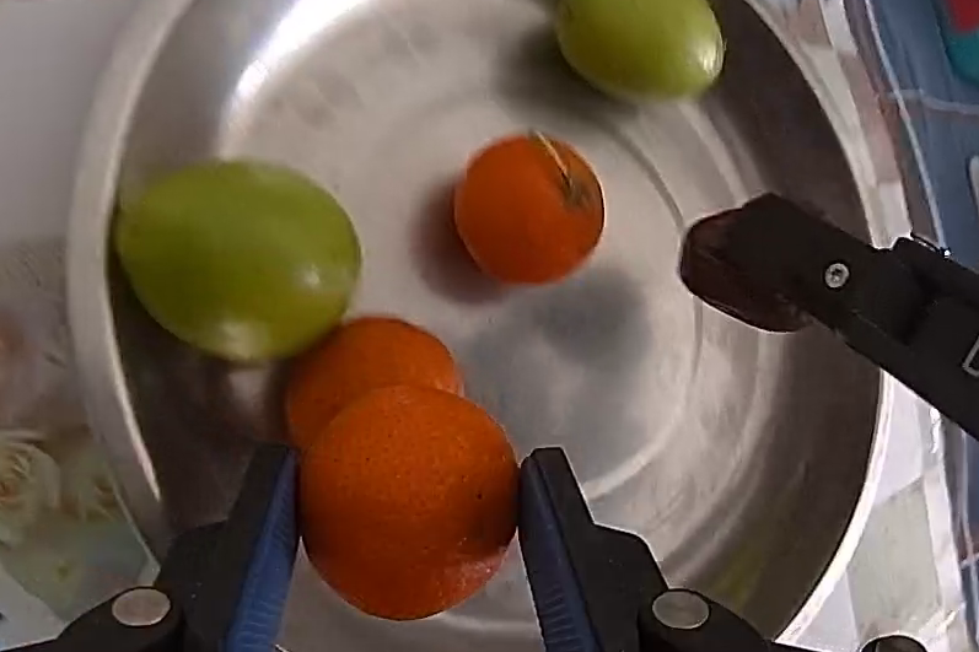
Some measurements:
If the gripper drifted off the small orange at column 527, row 208 and ended up over the green fruit at column 241, row 258, which way did it drift, right or left?
A. right B. left
Answer: B. left
If you stood in front of the camera looking at it, would the green fruit at column 241, row 258 be on your left?
A. no B. yes
Answer: A. no
